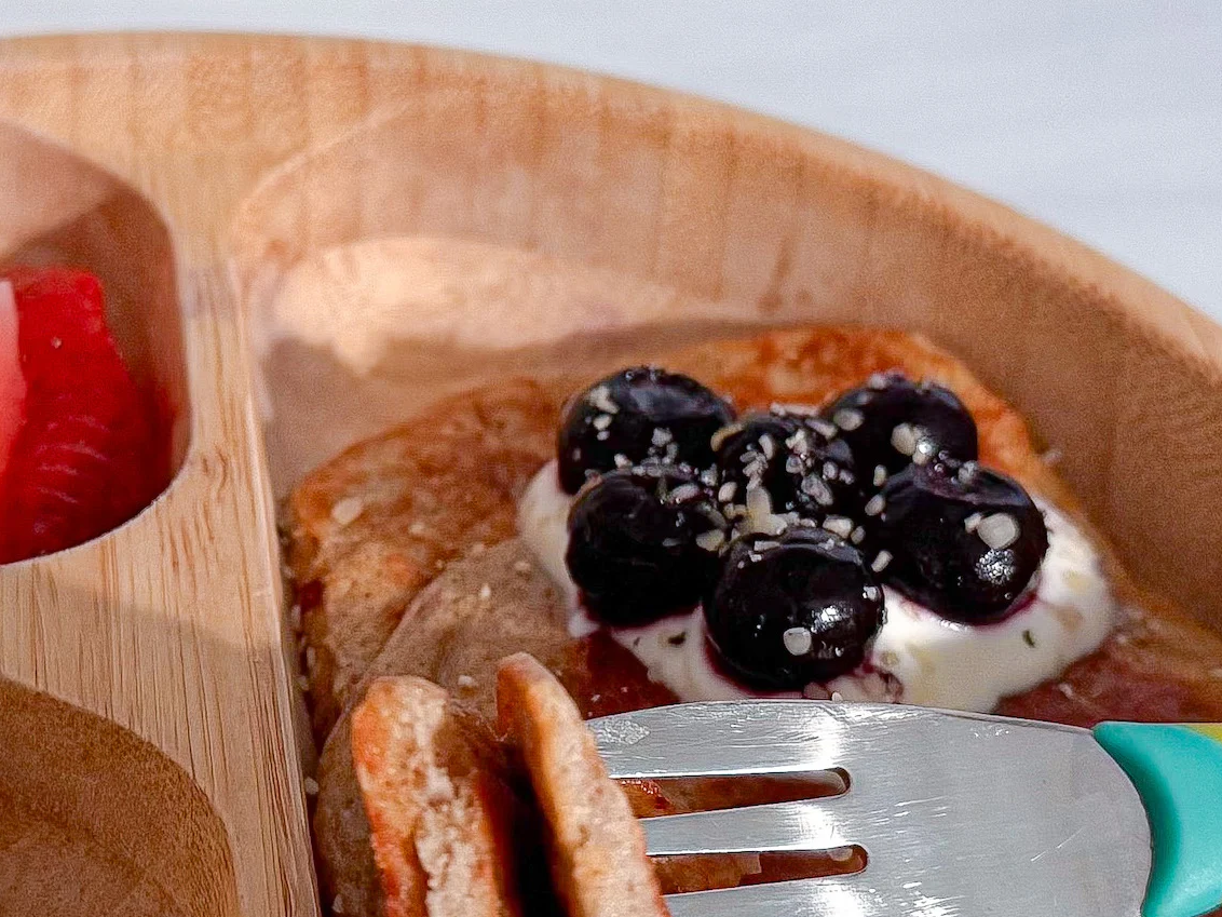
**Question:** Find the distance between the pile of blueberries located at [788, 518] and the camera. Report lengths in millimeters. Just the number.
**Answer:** 259

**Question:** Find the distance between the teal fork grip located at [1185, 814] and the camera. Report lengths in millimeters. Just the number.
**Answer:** 231

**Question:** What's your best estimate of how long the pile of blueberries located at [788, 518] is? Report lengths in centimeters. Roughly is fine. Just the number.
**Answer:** 4

